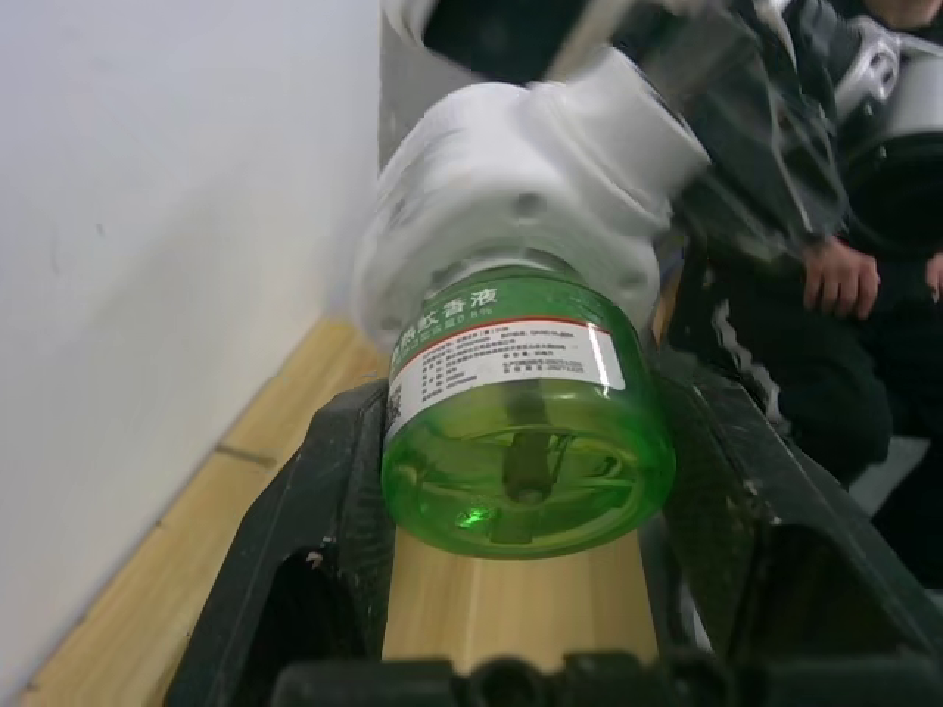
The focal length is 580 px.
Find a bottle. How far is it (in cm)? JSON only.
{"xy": [514, 427], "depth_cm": 7.1}
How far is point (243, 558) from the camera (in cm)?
6.2
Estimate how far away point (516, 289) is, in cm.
8.1
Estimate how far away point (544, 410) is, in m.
0.07
